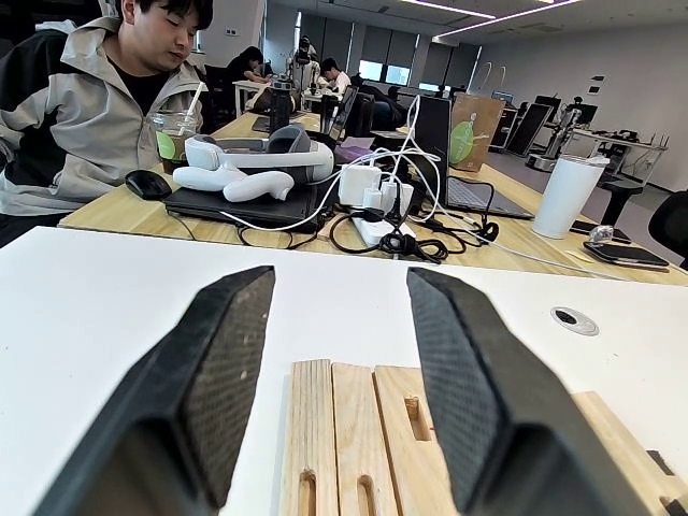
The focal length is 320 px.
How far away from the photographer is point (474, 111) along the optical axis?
120.8cm

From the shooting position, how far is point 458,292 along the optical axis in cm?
7.3

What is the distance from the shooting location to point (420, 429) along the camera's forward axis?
0.826 feet

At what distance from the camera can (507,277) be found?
531 millimetres

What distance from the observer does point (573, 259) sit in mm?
650

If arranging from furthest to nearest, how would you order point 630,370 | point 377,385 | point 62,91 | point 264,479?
1. point 62,91
2. point 630,370
3. point 377,385
4. point 264,479

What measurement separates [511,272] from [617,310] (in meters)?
0.15

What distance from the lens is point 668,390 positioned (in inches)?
13.92

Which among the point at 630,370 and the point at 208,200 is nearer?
the point at 630,370

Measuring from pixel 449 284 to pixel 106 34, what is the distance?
3.517 feet

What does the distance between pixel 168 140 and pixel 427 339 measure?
30.88 inches

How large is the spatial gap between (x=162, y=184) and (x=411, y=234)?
46.9cm

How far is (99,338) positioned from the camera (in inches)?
12.00

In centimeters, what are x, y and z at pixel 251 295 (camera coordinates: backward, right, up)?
(-7.9, -2.2, -0.7)

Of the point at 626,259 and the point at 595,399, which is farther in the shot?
the point at 626,259

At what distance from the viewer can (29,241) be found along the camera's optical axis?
16.56 inches

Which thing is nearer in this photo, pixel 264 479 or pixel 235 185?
pixel 264 479

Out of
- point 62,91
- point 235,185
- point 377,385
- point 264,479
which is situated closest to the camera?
point 264,479

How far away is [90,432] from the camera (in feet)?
0.15

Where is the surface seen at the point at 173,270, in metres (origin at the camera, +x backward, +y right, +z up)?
(-0.414, -0.212, -0.006)

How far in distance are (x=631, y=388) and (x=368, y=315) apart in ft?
0.95

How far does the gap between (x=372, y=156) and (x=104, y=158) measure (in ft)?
2.22

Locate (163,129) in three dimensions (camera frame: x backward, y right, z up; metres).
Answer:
(-0.711, -0.384, 0.295)
